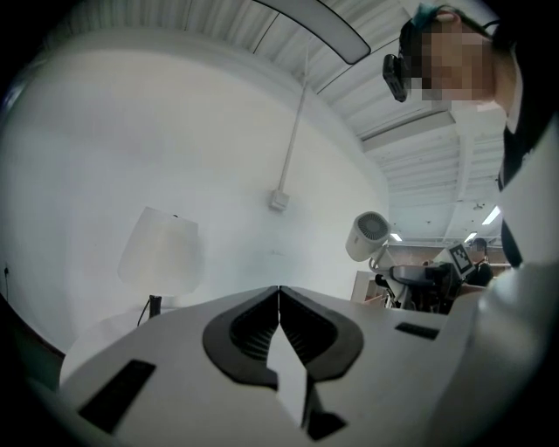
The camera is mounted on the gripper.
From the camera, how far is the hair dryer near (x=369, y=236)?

0.214 meters or so.

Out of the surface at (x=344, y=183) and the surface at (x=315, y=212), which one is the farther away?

I'd go with the surface at (x=344, y=183).

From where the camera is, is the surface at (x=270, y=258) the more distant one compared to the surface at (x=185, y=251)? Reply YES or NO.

YES

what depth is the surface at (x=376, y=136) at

Somewhere near 1.264 meters.

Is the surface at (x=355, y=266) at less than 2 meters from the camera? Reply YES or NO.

YES

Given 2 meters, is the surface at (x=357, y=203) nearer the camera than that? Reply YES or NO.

YES

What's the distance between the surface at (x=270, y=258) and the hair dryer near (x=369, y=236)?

roughly 0.518 meters

